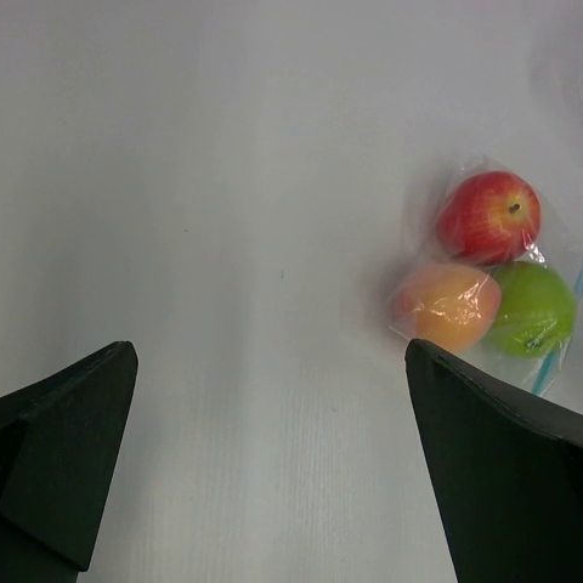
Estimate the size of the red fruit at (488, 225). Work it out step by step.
True size ≈ 7.6 cm
Opposite edges: (488, 173), (488, 264)
Apparent size = 264 - 173 = 91 px
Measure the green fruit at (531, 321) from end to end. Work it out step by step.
True size ≈ 7.7 cm
Opposite edges: (529, 356), (536, 263)
Apparent size = √((536 - 529)² + (356 - 263)²) = 93 px
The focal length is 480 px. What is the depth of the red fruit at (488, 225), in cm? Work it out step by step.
Depth = focal length × true size / apparent size = 480 × 7.6 / 91 = 40.1 cm
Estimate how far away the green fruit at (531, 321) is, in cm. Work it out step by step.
Depth = focal length × true size / apparent size = 480 × 7.7 / 93 = 39.7 cm
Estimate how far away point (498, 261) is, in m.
0.397
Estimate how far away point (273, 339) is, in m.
0.378
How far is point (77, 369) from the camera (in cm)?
11.7
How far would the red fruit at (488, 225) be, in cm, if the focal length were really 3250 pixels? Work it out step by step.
Depth = focal length × true size / apparent size = 3250 × 7.6 / 91 = 271.4 cm
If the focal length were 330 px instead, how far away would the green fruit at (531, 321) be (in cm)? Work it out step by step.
Depth = focal length × true size / apparent size = 330 × 7.7 / 93 = 27.3 cm
